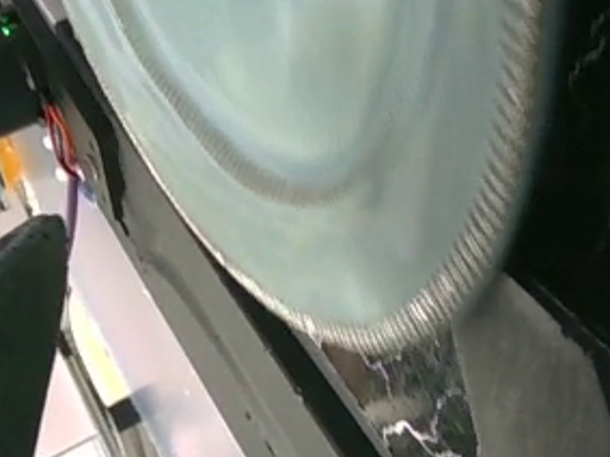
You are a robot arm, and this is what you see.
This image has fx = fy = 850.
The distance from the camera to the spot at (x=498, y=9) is 96 millimeters.
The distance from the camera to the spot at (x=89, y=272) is 690 millimeters.
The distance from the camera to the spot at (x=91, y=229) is 575 millimeters.
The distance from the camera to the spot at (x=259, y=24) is 166 millimeters.
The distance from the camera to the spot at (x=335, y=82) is 149 millimeters.
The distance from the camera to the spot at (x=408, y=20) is 120 millimeters.
